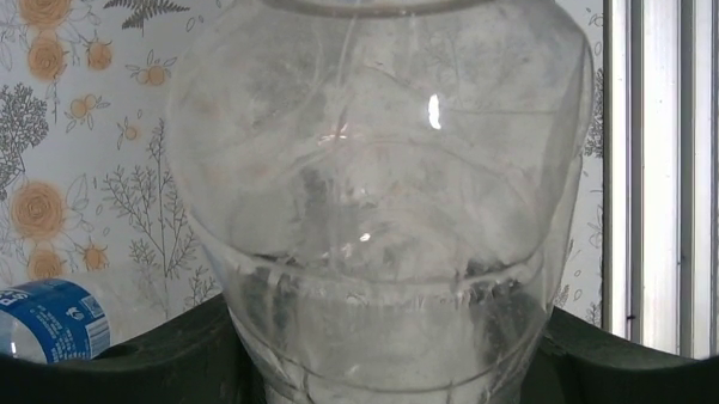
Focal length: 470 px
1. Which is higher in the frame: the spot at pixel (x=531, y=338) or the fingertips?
the fingertips
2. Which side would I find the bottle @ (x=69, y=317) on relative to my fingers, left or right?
left
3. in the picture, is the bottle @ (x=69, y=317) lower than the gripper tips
yes
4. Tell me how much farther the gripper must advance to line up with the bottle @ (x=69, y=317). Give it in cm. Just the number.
1.9
